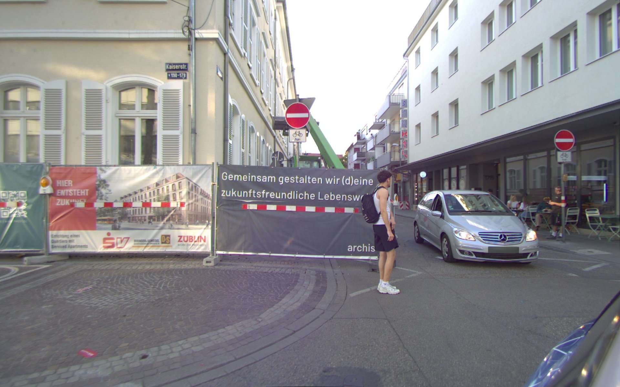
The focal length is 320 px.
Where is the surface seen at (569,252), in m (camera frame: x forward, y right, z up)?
(7.94, 6.52, -1.49)

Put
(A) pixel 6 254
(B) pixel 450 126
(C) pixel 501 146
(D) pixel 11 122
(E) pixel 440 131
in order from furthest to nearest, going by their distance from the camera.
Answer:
(E) pixel 440 131
(B) pixel 450 126
(C) pixel 501 146
(D) pixel 11 122
(A) pixel 6 254

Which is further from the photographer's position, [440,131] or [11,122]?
[440,131]

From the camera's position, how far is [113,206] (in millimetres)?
6665

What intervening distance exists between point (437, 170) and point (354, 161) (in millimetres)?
43120

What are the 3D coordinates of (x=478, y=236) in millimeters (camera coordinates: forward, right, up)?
(6507, 3504, -915)

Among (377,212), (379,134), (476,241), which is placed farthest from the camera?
(379,134)

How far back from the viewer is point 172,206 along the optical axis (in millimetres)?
6659

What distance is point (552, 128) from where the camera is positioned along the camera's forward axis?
440 inches

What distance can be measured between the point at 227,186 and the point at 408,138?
26.4 m

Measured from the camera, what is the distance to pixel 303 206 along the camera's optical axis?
653cm

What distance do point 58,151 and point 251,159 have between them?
6.45m

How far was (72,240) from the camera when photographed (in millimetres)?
6691

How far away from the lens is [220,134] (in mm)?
7753

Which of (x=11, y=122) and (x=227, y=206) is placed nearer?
(x=227, y=206)

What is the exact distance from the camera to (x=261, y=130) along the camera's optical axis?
14.2 m

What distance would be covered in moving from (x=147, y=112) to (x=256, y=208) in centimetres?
355

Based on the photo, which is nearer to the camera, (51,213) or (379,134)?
(51,213)

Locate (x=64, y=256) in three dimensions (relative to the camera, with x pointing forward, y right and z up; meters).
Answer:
(6.84, -5.15, -1.38)

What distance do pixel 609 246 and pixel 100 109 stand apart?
1290 cm

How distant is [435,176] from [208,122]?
20612mm

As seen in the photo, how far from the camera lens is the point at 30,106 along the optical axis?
7518mm

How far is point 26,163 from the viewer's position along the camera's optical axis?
750 centimetres
